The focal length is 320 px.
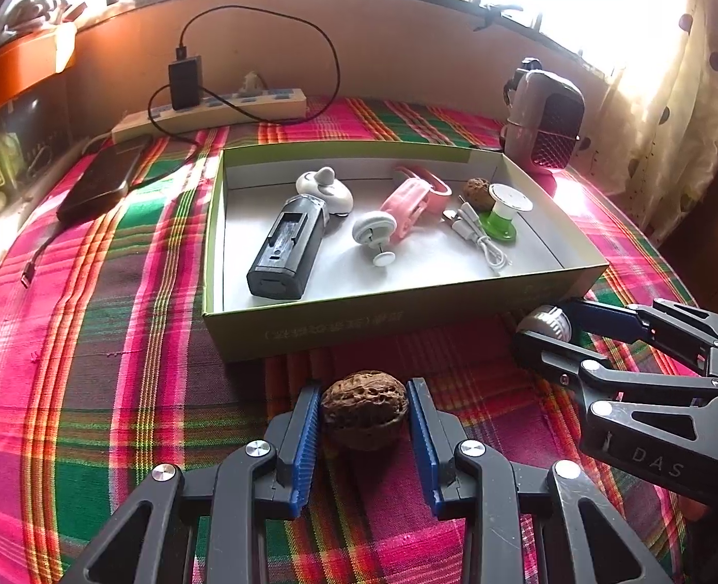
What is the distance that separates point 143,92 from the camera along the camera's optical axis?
336mm

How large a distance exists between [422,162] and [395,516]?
9.60 inches

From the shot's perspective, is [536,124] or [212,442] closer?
[212,442]

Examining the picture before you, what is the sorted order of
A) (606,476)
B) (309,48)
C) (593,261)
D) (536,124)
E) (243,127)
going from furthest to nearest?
(309,48) > (243,127) > (536,124) > (593,261) > (606,476)

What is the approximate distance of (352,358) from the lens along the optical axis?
141 mm

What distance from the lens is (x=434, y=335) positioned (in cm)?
15.5

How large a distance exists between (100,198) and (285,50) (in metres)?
0.350

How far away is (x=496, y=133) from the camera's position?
1.461ft

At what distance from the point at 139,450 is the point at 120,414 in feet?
0.067

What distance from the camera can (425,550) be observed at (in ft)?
0.288

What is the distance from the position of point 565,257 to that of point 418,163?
0.460 ft

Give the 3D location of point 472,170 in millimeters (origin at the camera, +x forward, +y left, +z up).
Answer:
(262, -103, 111)

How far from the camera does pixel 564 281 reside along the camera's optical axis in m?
0.163

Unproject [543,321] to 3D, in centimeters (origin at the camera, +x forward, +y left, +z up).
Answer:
(13.6, -9.0, -1.4)

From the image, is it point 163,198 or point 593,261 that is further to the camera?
point 163,198

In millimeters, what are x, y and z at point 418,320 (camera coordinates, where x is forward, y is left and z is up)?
(145, -27, -13)

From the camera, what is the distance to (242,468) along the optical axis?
0.222 feet

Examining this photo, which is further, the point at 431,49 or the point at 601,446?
the point at 431,49

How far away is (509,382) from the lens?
0.465 feet

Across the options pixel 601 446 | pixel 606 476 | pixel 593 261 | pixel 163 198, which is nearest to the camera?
pixel 601 446

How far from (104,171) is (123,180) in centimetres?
5.4

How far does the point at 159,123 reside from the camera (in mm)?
288

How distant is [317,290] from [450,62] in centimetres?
50.0
